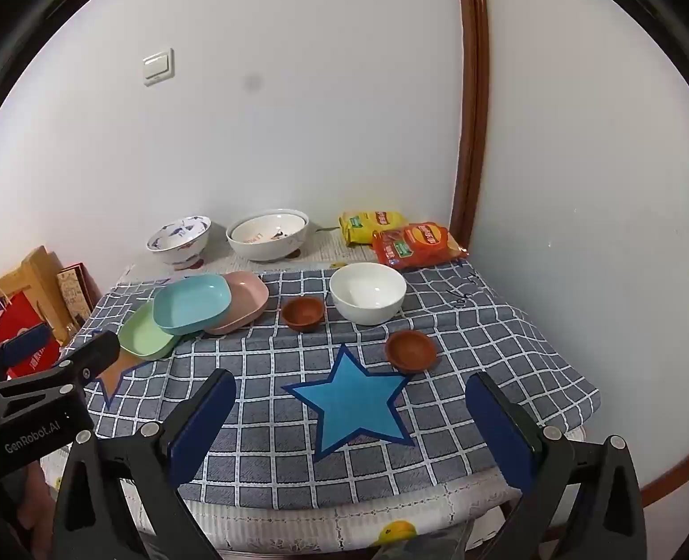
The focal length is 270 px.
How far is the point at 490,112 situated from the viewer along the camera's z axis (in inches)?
21.40

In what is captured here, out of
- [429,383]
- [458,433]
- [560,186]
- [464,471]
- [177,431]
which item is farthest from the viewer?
[560,186]

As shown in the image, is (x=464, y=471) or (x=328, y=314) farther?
(x=328, y=314)

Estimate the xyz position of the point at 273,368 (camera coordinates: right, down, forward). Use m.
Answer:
(-0.102, 0.125, 0.369)

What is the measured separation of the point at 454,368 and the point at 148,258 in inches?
31.60

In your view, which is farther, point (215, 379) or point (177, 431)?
point (215, 379)

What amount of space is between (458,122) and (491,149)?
0.409ft

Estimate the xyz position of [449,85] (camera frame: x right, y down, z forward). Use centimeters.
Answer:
(27.7, -53.1, 56.5)

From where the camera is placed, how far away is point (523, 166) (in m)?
0.49

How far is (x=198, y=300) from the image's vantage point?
1.453 feet

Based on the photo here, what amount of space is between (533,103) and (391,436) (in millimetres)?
678

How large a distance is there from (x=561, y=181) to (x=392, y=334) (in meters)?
0.45

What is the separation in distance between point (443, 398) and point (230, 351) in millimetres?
308

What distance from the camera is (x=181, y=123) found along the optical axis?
52.8 cm

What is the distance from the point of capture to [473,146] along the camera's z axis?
2.063ft

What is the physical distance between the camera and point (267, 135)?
597mm

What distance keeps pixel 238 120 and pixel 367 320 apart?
22.19 inches

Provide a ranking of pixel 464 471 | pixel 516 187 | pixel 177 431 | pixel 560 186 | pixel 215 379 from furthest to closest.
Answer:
pixel 516 187 > pixel 560 186 > pixel 464 471 > pixel 215 379 > pixel 177 431

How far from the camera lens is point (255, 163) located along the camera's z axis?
62.9 cm

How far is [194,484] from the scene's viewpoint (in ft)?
0.70

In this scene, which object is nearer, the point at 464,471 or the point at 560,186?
the point at 464,471

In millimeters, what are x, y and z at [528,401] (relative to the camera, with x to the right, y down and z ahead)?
(254, 164, 288)

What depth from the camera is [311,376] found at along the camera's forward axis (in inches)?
14.04
